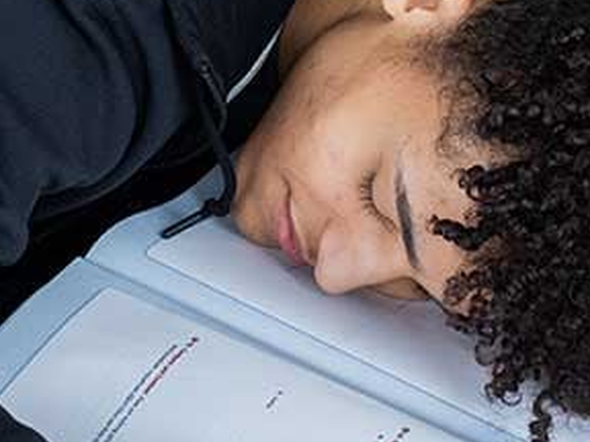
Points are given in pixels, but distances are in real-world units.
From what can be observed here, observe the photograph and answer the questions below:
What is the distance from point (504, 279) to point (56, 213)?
0.25 metres

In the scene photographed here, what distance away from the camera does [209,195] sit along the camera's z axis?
3.91 feet

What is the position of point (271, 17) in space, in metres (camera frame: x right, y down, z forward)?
(-0.01, -0.10, 1.10)

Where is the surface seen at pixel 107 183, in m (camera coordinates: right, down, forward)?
(-0.10, -0.02, 1.11)

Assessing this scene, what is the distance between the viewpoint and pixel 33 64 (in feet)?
3.26

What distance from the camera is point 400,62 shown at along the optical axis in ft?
3.52

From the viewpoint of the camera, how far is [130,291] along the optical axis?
43.6 inches

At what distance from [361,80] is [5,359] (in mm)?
227

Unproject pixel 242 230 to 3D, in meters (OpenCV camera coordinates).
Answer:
(-0.03, 0.00, 1.16)

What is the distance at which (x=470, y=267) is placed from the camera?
1.03 meters

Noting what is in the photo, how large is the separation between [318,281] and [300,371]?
5 centimetres

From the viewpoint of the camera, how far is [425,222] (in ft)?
3.42

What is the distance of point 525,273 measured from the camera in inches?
39.4

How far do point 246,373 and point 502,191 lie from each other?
0.53ft

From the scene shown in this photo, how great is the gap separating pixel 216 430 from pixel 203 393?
0.09 ft

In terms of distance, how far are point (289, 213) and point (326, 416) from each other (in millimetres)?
121

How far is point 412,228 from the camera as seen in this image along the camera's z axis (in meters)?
1.05

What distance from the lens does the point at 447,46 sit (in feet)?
3.45
